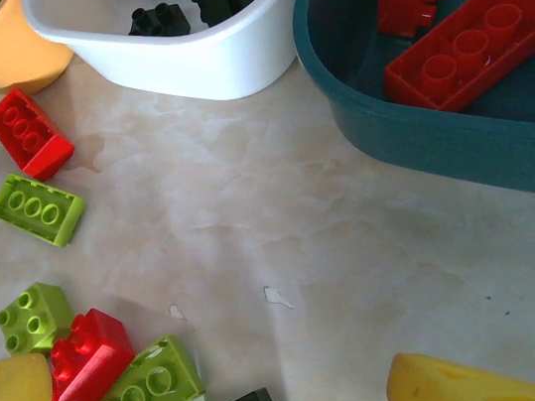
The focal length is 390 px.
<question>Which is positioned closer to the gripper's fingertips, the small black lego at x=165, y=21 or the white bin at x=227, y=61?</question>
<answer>the white bin</answer>
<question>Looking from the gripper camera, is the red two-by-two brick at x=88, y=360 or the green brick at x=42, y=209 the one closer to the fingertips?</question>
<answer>the red two-by-two brick</answer>
